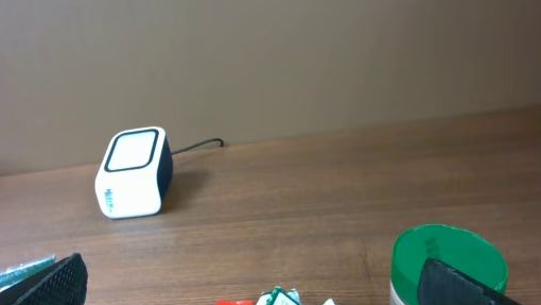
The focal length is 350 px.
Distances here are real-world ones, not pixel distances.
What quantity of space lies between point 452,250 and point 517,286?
14.6cm

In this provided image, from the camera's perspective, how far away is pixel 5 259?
422 mm

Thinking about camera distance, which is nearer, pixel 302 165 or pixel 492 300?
pixel 492 300

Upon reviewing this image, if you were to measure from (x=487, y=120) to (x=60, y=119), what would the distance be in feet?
2.473

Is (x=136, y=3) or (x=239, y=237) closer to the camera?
(x=239, y=237)

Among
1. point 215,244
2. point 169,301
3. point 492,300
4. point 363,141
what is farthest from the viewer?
point 363,141

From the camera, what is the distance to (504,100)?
0.605 m

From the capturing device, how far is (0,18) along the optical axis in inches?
21.23

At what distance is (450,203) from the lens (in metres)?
0.407

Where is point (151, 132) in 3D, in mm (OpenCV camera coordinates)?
(-181, -31, 511)

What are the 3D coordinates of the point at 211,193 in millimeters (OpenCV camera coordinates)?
(-86, 60, 496)

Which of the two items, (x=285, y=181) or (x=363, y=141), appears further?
(x=363, y=141)

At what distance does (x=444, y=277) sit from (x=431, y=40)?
1.844 ft

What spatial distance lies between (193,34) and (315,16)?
0.650 ft

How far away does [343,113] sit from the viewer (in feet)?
2.023

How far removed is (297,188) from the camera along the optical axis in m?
0.481

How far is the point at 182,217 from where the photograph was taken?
45.4cm

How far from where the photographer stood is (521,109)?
1.979 feet

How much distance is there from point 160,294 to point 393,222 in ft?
0.853

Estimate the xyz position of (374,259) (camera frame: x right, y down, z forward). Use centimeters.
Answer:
(10.3, 10.6, 34.7)

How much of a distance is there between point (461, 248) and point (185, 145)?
0.523 metres

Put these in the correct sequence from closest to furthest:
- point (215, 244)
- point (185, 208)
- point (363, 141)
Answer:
1. point (215, 244)
2. point (185, 208)
3. point (363, 141)

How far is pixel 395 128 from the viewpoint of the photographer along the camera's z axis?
610 mm
